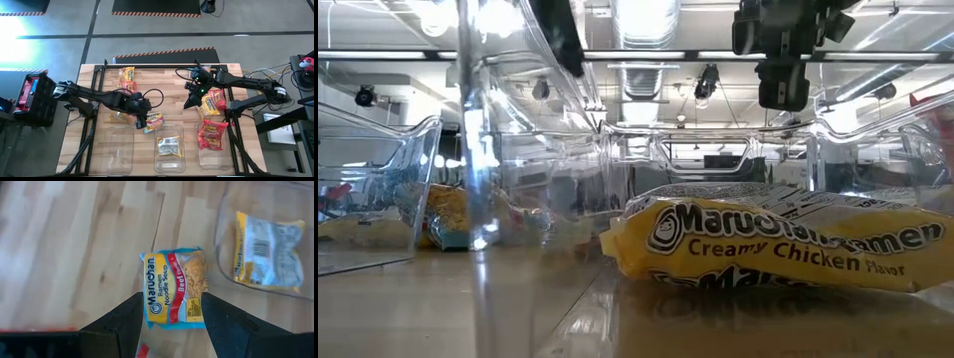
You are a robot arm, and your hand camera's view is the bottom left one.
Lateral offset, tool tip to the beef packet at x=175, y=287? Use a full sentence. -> Compared with the fingertips, the beef packet at x=175, y=287 sits off to the side by 1.6 centimetres to the right.
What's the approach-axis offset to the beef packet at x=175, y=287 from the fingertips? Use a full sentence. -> Counting only the direction the gripper points, the beef packet at x=175, y=287 is ahead of the jaw tips by 13.9 centimetres.
